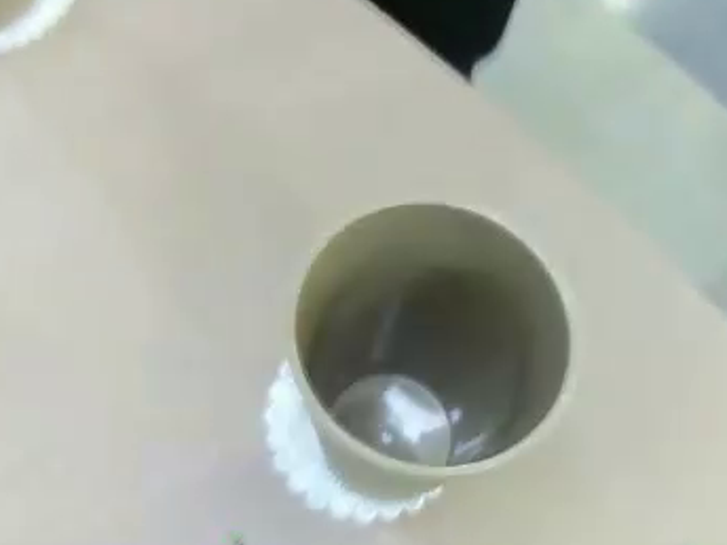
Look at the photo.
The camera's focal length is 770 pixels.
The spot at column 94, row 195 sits 40.1cm from the camera.
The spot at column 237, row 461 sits 34.8cm from the camera.
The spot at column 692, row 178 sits 151.2cm from the camera.
